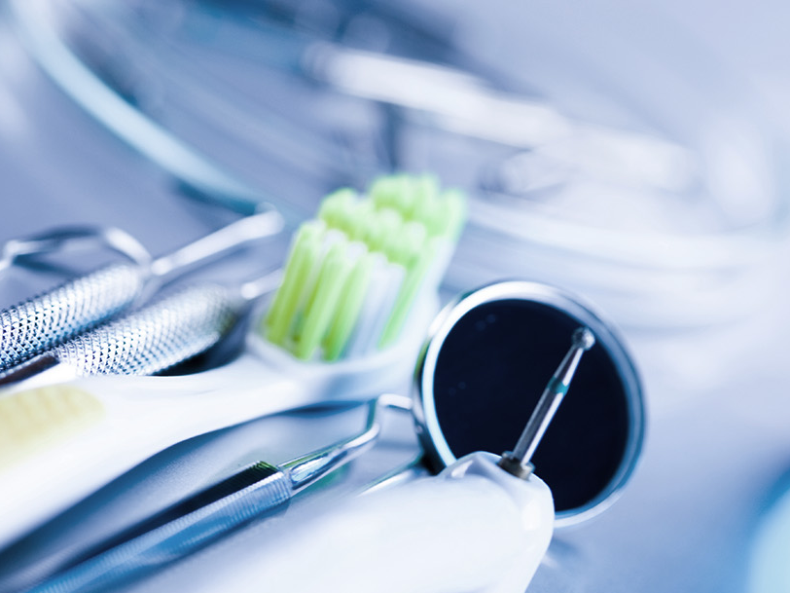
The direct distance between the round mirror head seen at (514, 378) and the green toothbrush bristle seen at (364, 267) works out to 19 mm.
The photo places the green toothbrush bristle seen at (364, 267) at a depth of 117 mm.
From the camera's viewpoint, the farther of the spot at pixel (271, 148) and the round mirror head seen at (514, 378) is the spot at pixel (271, 148).
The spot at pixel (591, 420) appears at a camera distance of 126 mm.
